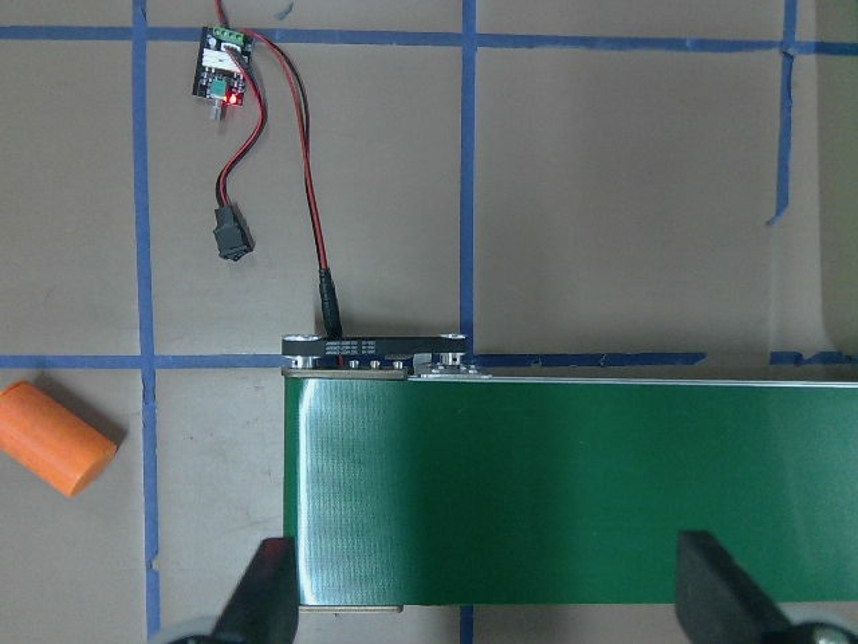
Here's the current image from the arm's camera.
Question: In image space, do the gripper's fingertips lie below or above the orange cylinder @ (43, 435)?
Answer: In the picture, the gripper's fingertips are below the orange cylinder @ (43, 435).

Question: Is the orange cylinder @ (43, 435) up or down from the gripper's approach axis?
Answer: Go down.

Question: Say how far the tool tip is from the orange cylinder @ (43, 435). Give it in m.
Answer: About 0.385 metres straight-line.

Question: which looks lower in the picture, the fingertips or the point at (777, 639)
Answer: In the picture, the point at (777, 639) appears lower than the fingertips.

